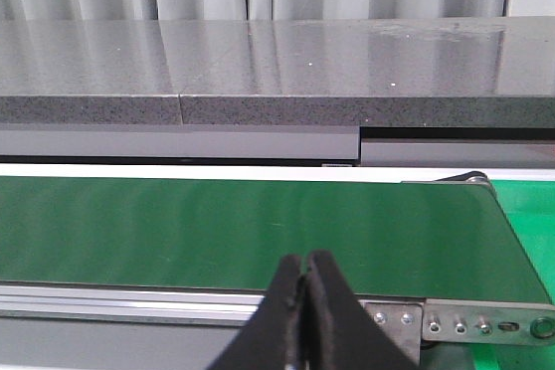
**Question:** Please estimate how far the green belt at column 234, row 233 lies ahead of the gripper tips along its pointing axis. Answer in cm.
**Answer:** 22.2 cm

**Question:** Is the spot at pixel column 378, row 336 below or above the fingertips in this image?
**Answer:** below

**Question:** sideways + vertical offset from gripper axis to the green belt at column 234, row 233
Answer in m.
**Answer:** left by 0.054 m, down by 0.109 m

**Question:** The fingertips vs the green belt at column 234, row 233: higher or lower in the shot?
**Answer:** lower

